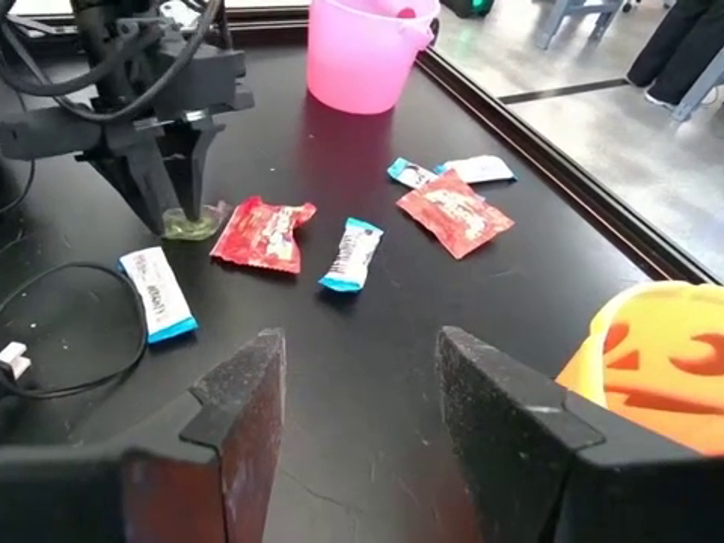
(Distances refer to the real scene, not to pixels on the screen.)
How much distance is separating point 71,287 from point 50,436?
112 millimetres

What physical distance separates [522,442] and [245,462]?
40 millimetres

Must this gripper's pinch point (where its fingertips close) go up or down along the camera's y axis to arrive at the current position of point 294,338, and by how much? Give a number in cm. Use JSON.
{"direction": "down", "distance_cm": 3.1}

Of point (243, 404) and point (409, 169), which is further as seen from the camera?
point (409, 169)

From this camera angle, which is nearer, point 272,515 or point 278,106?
point 272,515

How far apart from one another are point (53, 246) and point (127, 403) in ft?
0.49

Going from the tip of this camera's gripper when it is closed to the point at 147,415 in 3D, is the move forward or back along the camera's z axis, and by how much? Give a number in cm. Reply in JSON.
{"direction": "forward", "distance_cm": 17.9}

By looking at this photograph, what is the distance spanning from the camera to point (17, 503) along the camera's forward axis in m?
0.03

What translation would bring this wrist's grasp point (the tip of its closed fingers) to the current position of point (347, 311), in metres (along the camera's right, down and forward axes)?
(-0.012, 0.013, 0.268)

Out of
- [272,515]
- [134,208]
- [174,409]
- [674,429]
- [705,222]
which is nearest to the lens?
[174,409]

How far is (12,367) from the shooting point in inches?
10.34

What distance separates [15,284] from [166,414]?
13.44 inches

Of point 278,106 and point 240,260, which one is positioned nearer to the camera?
point 240,260

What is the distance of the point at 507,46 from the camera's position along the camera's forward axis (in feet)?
10.46

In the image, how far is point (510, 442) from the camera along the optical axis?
0.255 ft

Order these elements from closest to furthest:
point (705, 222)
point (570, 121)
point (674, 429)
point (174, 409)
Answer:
point (174, 409) < point (674, 429) < point (705, 222) < point (570, 121)

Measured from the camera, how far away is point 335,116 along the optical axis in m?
0.56

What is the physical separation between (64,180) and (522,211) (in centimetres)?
43.7

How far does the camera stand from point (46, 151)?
0.28 metres

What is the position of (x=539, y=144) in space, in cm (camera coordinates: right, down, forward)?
(20.3, -14.7, 58.4)

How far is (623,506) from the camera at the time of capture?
0.180ft

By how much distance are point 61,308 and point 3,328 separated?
0.118 feet

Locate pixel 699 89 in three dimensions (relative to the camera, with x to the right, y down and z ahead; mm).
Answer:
(1889, -1025, 2914)

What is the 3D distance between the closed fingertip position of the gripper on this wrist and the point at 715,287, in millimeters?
246

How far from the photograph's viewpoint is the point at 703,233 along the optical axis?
2.23 meters

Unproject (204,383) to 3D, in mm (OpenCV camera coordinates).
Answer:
(-25, 17, 74)

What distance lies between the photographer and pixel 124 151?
0.31m
